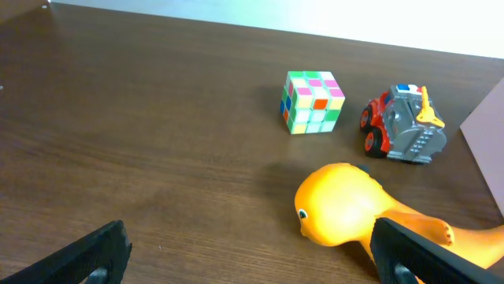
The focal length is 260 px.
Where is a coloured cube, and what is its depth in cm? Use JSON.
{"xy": [312, 95], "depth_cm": 28.7}
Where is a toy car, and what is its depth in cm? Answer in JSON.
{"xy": [402, 122], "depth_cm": 26.4}
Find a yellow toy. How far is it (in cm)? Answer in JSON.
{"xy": [342, 200], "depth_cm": 19.2}
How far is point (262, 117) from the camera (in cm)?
34.1
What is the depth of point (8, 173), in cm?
25.4
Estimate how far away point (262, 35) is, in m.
0.528
